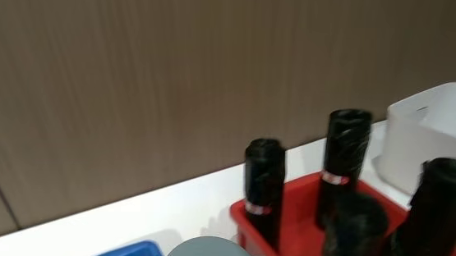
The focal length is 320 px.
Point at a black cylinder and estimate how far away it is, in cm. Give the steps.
Position in the image: (349, 125)
Edge pixels: (323, 166), (359, 171)
Size in pixels = √((359 - 323)² + (171 - 166)²) = 36 px
Physical size ≈ 4.1 cm
Depth = focal length × physical size / size in pixels = 320 × 4.1 / 36 = 36.4 cm
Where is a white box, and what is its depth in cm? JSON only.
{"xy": [420, 135], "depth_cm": 43.4}
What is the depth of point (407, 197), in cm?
48.4
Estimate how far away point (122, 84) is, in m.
0.432
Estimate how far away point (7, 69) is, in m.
0.371
